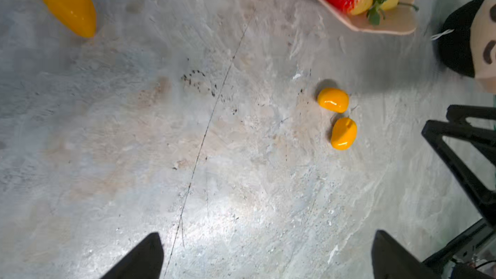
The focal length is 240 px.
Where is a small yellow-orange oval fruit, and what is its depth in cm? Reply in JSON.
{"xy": [333, 98], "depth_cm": 26.0}
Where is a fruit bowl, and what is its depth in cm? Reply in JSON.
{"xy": [398, 22], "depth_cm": 24.9}
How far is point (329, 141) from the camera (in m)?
0.282
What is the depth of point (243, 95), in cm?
22.8
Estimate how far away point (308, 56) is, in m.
0.265
